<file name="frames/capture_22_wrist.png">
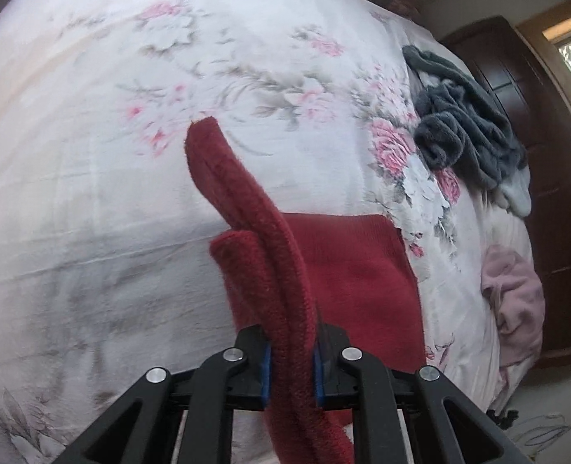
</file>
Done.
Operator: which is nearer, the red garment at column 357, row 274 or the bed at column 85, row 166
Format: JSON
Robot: {"answer": "bed"}
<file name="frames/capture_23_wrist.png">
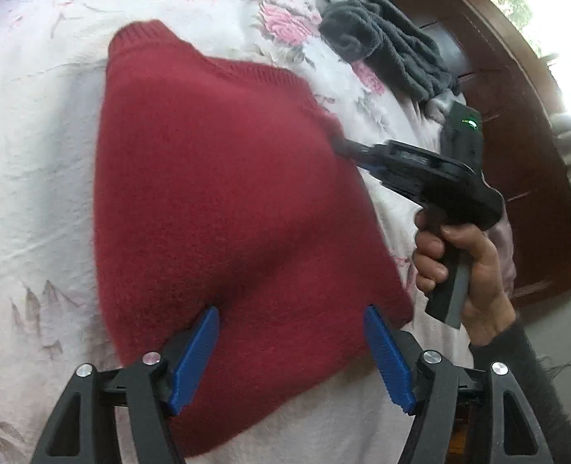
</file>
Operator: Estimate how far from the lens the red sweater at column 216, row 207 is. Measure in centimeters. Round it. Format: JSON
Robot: {"answer_cm": 14}
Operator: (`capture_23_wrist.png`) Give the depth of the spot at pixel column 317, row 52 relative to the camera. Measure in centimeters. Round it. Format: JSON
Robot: {"answer_cm": 35}
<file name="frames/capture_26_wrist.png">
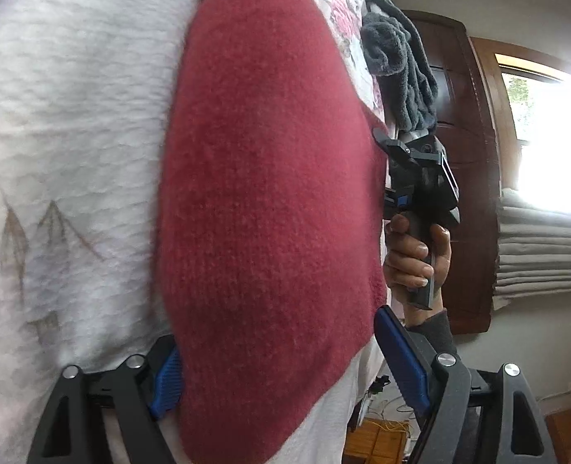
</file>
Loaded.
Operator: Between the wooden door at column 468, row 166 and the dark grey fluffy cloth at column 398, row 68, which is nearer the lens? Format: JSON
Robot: {"answer": "dark grey fluffy cloth"}
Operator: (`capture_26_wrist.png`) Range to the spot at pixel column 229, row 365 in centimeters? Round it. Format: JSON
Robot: {"answer_cm": 8}
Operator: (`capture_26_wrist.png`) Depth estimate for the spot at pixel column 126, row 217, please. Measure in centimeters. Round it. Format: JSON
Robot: {"answer_cm": 7}
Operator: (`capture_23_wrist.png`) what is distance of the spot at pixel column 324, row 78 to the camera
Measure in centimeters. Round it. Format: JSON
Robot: {"answer_cm": 33}
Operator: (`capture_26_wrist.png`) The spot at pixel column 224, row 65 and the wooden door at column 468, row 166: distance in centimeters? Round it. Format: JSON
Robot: {"answer_cm": 122}
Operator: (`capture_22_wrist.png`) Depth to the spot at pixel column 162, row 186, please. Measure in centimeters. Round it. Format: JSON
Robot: {"answer_cm": 29}
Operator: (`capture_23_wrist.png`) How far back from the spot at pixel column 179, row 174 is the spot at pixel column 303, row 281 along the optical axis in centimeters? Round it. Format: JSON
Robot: {"answer_cm": 4}
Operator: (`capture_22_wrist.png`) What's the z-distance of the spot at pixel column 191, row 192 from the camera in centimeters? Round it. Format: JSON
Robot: {"answer_cm": 30}
